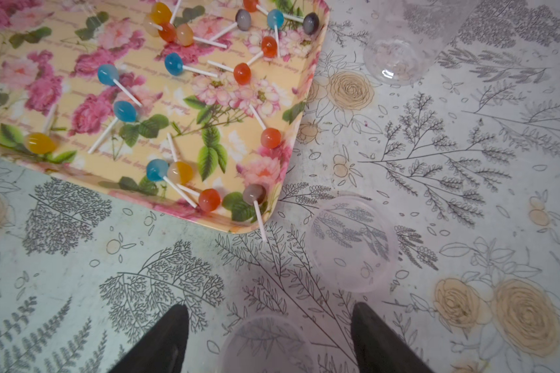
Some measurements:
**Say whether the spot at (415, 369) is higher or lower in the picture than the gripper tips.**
Lower.

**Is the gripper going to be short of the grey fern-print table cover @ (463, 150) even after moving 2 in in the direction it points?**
Yes.

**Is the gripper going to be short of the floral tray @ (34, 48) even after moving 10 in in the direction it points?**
No.

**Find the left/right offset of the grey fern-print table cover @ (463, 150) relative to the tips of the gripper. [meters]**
Right 0.150 m.

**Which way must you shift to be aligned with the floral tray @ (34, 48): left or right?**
Left.

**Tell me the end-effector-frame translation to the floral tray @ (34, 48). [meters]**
Left 0.209 m / up 0.108 m / forward 0.162 m.

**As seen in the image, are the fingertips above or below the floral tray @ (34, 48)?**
Below.

